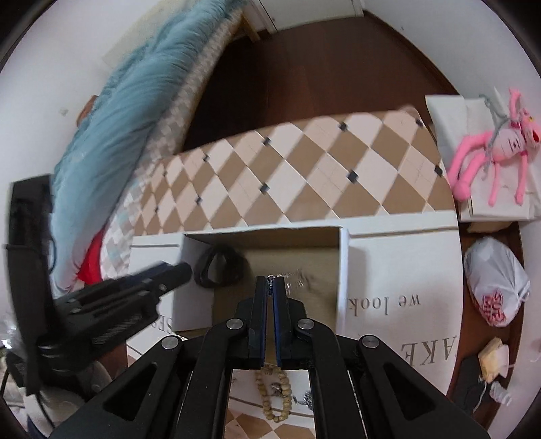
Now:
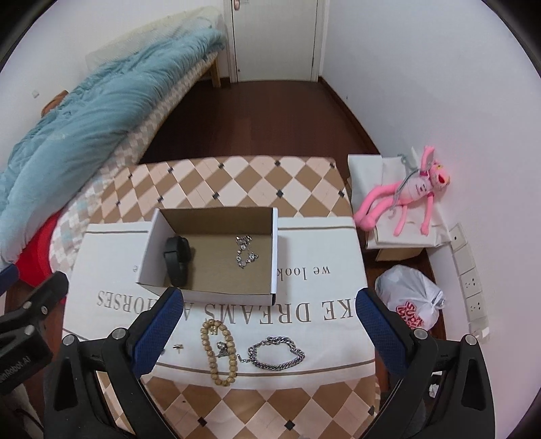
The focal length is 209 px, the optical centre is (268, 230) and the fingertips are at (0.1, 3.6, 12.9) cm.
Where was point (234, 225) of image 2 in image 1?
[288, 242]
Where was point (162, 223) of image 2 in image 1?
[196, 246]
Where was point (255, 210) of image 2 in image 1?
[315, 230]
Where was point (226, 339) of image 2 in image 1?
[281, 382]
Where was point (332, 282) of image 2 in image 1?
[422, 317]
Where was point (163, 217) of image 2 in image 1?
[196, 241]
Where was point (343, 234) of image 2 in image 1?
[443, 242]
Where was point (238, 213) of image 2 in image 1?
[293, 233]
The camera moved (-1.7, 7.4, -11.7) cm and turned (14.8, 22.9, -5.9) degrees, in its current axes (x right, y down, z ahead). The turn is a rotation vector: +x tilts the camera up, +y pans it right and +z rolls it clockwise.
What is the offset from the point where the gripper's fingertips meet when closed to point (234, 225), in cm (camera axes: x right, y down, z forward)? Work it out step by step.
Match in image 1: (288, 242)
Lens distortion: small
With the camera's turn undone = (288, 242) rotated by (-14.8, -22.9, 5.9) degrees = (196, 298)
Shift in y = 298 - 225 = 73 px
Pixels from centre = 298 - 230 = 68 px
Depth = (focal length * move down - pixels from centre * move ahead) / shift = (209 * 7.4 - 68 * (-11.7)) / 73 = (1546.6 - (-795.6)) / 73 = 2342.2 / 73 = 32.1 cm
Right of the camera = (x - centre x) * depth / focal length = (234 - 268) * 32.1 / 209 = -5.2 cm
Down from the camera = (y - centre y) * depth / focal length = (225 - 230) * 32.1 / 209 = -0.8 cm
Offset = (right, down, depth) - fingertips = (-5.2, -0.8, 32.1) - (0.1, 3.6, 12.9) = (-5.3, -4.4, 19.2) cm
Between the fingers? no
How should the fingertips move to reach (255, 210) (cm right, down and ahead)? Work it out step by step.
Match in image 1: (315, 230)
Lens distortion: small
With the camera's turn undone = (315, 230) rotated by (-14.8, -22.9, 5.9) degrees = (227, 286)
Shift in y = 286 - 210 = 76 px
Pixels from centre = 286 - 230 = 56 px
Depth = (focal length * move down - pixels from centre * move ahead) / shift = (209 * 7.4 - 56 * (-11.7)) / 76 = (1546.6 - (-655.2)) / 76 = 2201.8 / 76 = 29.0 cm
Right of the camera = (x - centre x) * depth / focal length = (255 - 268) * 29.0 / 209 = -1.8 cm
Down from the camera = (y - centre y) * depth / focal length = (210 - 230) * 29.0 / 209 = -2.8 cm
Offset = (right, down, depth) - fingertips = (-1.8, -2.8, 29.0) - (0.1, 3.6, 12.9) = (-1.9, -6.4, 16.1) cm
Between the fingers? no
